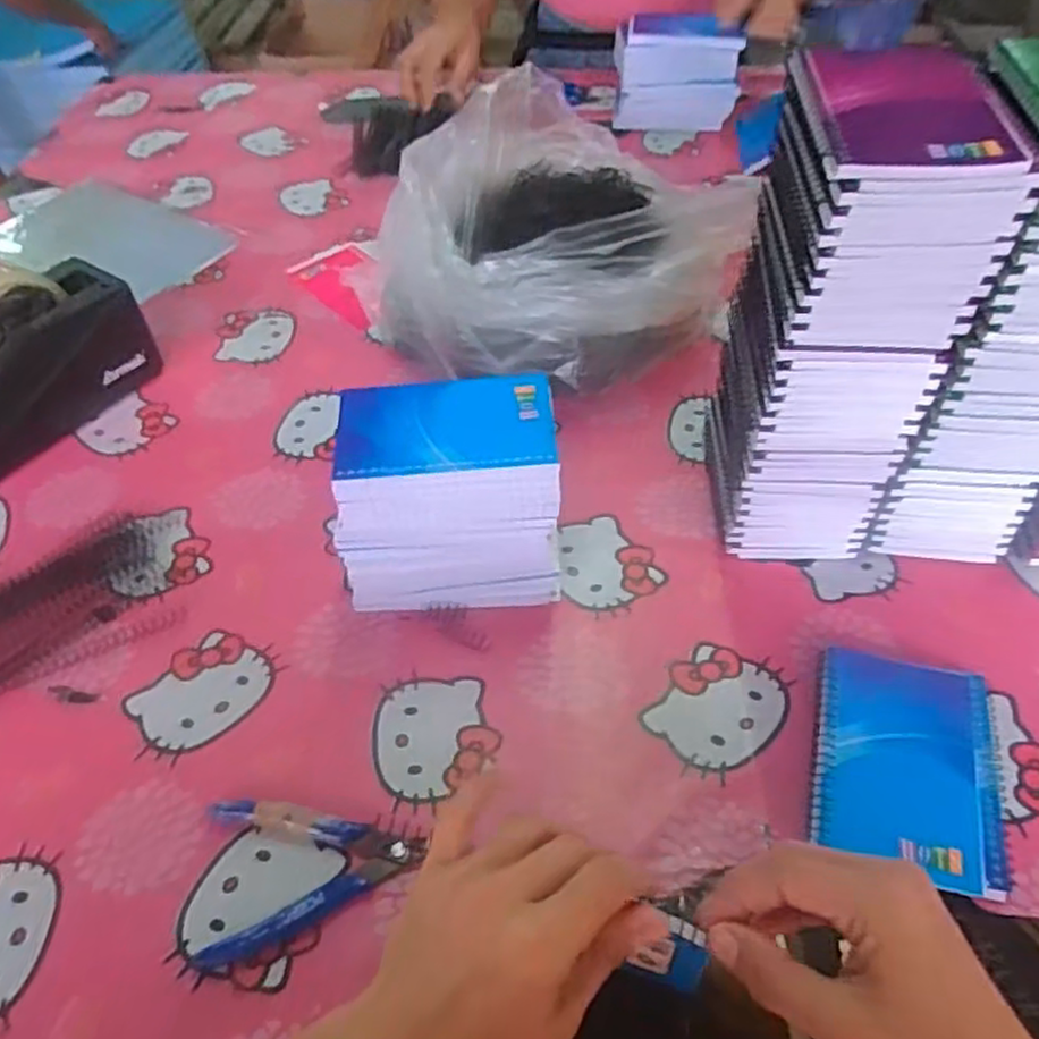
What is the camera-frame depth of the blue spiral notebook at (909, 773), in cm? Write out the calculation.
Opposite edges: (941, 669), (941, 890)
Actual span parallel to the image plane ≈ 12.3 cm
Span in pixels = 890 - 669 = 221 px
Focal length ≈ 830 px
Distance = focal length · actual span / span in pixels = 830 · 12.3 / 221 = 46.2 cm
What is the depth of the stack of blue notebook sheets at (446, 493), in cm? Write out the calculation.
Opposite edges: (445, 381), (445, 608)
Actual span parallel to the image plane ≈ 14.6 cm
Span in pixels = 608 - 381 = 227 px
Distance = focal length · actual span / span in pixels = 830 · 14.6 / 227 = 53.4 cm
